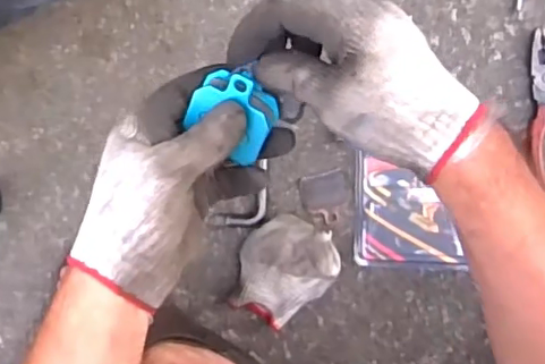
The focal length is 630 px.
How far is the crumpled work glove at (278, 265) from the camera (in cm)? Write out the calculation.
Edge pixels: (314, 222), (259, 318)
Physical size: about 11.3 cm
Apparent size = sqrt((314 - 259)^2 + (318 - 222)^2) = 111 px
Distance = focal length * physical size / apparent size = 630 * 11.3 / 111 = 64.1 cm
